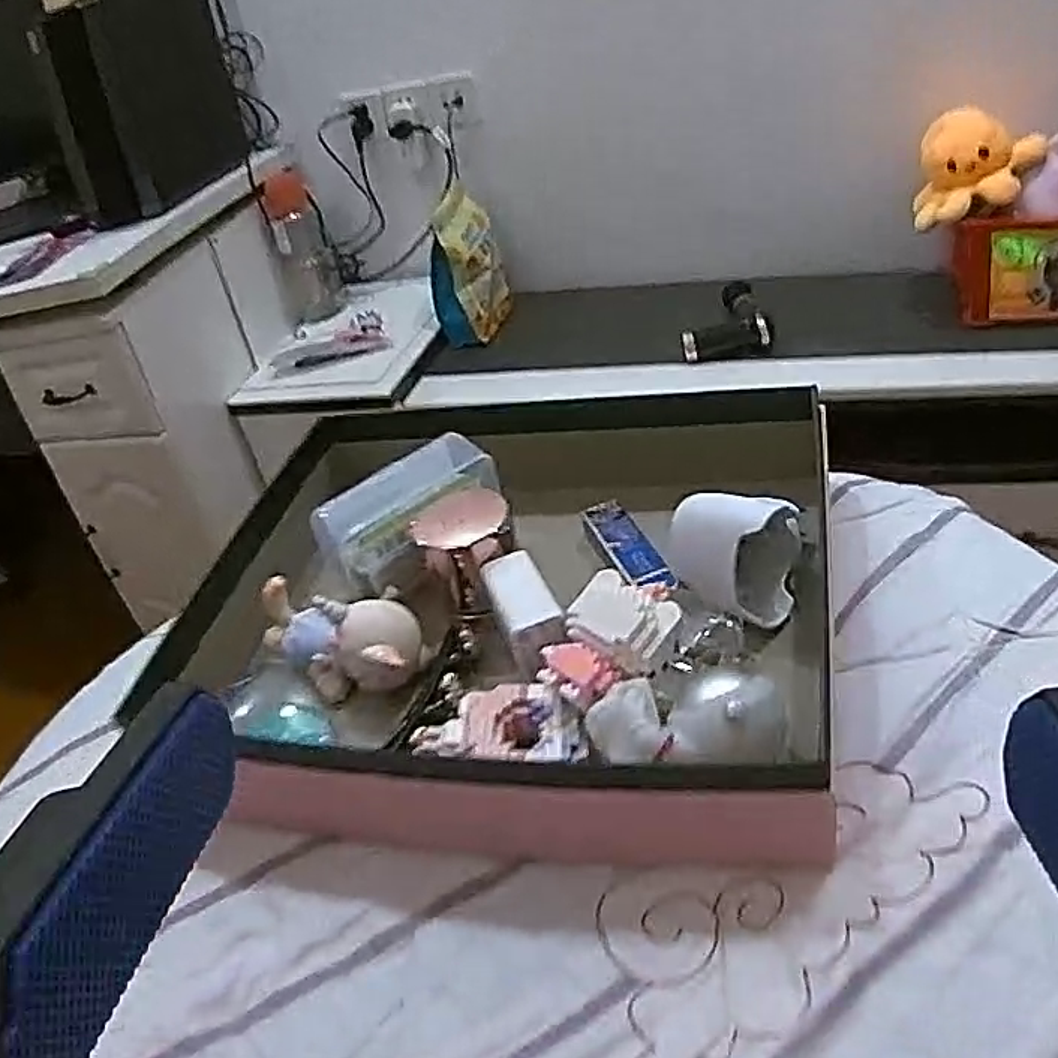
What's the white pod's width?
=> 0.057 m
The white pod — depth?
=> 0.386 m
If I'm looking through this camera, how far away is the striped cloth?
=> 0.251 m
